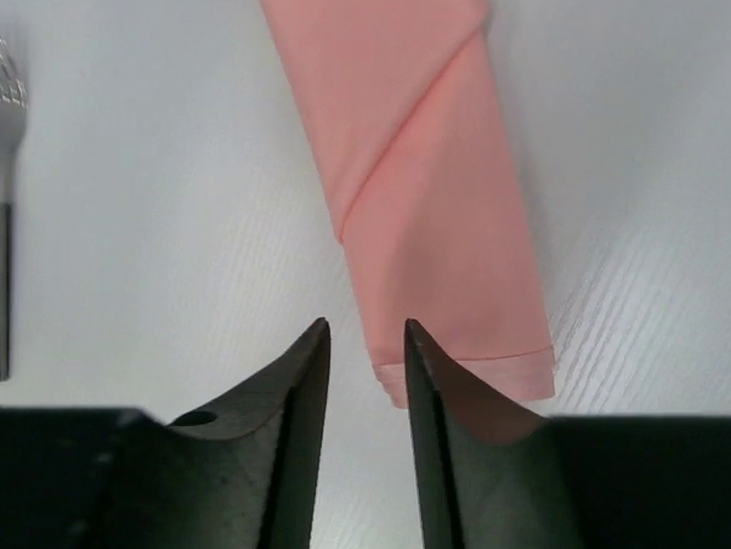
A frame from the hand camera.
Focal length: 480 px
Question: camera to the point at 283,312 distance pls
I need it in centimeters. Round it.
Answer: Approximately 25 cm

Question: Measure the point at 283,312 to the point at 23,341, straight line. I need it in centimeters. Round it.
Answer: Approximately 18 cm

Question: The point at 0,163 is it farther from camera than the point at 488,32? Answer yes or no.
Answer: Yes

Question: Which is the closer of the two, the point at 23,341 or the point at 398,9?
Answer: The point at 398,9

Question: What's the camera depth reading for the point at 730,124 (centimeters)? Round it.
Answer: Approximately 19 cm

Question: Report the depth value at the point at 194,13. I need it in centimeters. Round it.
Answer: Approximately 24 cm

